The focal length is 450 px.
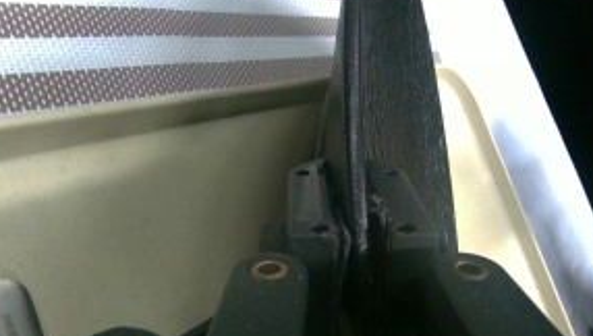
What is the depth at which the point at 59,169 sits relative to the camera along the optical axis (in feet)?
0.410

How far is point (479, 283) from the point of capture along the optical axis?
0.070m

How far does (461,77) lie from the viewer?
1.023 feet

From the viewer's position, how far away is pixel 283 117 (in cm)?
19.3

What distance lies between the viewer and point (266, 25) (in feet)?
0.691

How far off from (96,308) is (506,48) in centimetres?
44.4

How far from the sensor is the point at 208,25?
0.609ft

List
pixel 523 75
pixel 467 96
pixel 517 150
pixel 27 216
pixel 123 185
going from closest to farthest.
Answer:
pixel 27 216, pixel 123 185, pixel 467 96, pixel 517 150, pixel 523 75

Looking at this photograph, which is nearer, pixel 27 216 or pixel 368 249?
pixel 368 249

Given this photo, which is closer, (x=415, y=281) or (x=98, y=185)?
(x=415, y=281)

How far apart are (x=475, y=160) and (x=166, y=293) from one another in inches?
9.73

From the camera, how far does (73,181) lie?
127 mm

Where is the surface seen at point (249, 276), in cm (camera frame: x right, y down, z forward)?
(-0.8, 1.8, 7.3)

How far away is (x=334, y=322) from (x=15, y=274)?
0.081 meters

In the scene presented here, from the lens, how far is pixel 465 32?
382mm

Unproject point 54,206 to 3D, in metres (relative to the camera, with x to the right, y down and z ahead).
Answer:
(-0.065, 0.010, 0.122)
